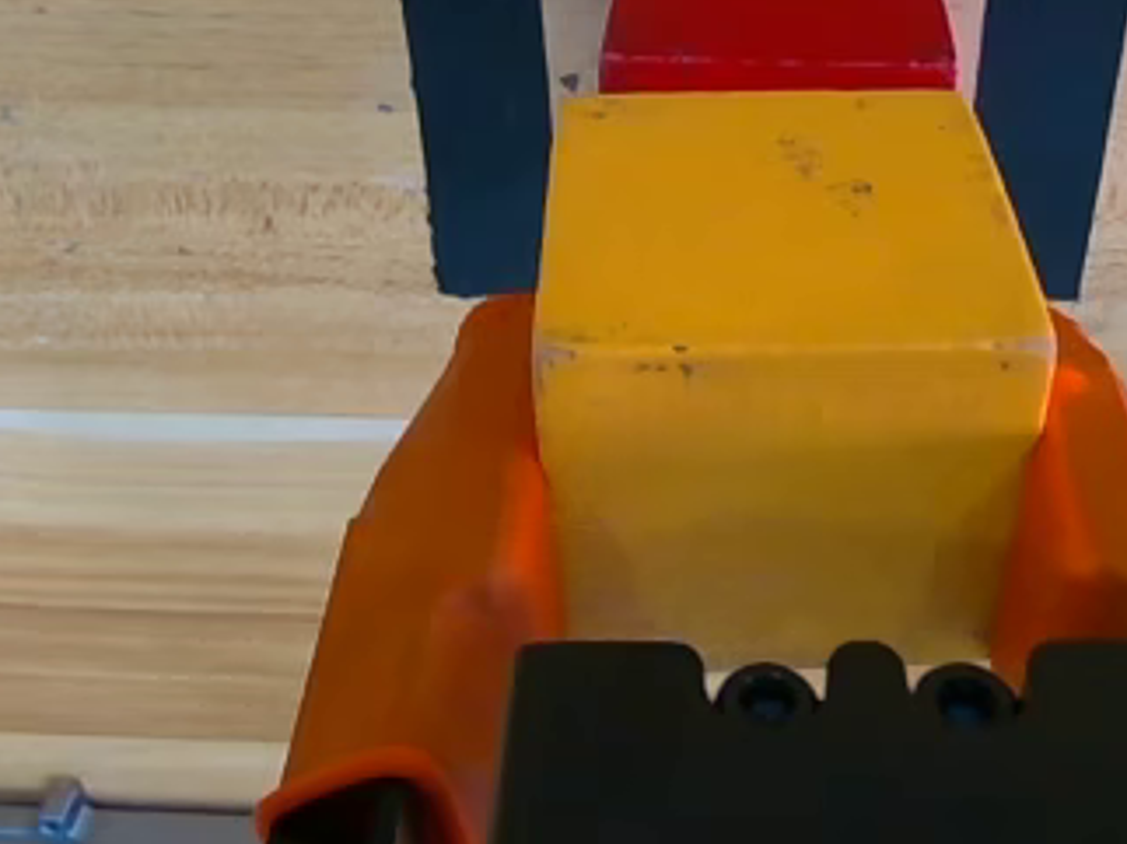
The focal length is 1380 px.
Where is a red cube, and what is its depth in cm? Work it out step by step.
Pixel: (782, 12)
Edge pixels: (614, 10), (943, 10)
Size in pixels = 943 - 614 = 329 px
Real size ≈ 3.9 cm
Distance = focal length · real size / size in pixels = 1380 · 3.9 / 329 = 16.4 cm
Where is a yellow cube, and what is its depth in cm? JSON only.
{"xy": [789, 327], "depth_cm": 11.9}
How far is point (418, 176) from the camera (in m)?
0.210
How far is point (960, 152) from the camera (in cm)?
13.8
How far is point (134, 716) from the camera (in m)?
0.289
